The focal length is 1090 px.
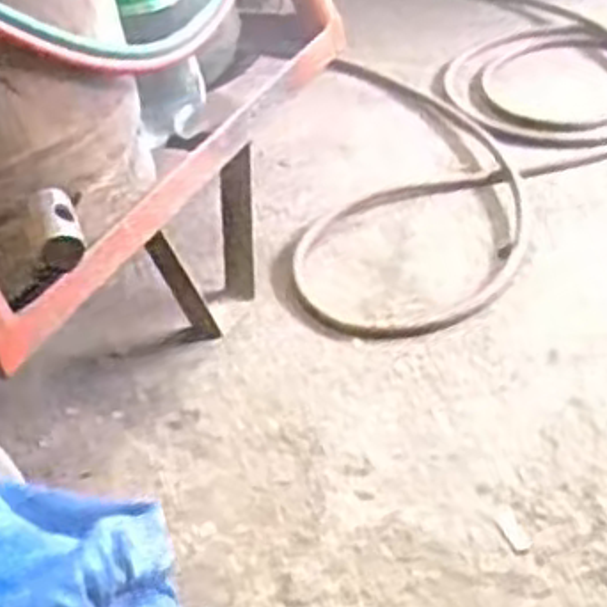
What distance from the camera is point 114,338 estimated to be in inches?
47.36

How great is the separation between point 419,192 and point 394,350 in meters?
0.298

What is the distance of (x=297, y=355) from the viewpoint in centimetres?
114.3

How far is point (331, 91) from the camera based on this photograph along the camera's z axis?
1543 mm

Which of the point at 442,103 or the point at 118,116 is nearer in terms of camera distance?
the point at 118,116

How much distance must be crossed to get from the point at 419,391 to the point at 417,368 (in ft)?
0.115

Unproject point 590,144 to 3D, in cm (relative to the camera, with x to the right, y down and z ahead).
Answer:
(36.7, -20.4, 141.7)

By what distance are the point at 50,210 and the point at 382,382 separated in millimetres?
393

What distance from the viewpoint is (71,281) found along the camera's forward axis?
2.986 feet

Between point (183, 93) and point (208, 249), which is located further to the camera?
point (208, 249)

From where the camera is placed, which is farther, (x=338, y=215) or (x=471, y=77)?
(x=471, y=77)

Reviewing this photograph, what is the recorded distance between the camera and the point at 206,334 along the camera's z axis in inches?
45.59

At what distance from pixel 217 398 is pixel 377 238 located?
32.1 centimetres

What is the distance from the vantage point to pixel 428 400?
108.1 centimetres

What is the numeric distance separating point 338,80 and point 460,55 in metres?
0.197

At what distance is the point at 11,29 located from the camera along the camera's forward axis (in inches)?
32.27

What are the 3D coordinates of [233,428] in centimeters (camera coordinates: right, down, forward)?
(-6.8, 12.2, 106.4)

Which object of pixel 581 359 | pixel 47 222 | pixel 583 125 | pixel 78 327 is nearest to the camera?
pixel 47 222

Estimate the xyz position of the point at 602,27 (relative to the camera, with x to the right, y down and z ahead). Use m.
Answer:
(0.446, -0.413, 1.649)

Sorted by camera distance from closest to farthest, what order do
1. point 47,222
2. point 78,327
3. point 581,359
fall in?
point 47,222
point 581,359
point 78,327

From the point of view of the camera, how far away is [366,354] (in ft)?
3.744

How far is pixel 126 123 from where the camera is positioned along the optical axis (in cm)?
96.7

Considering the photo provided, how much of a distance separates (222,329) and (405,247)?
248mm
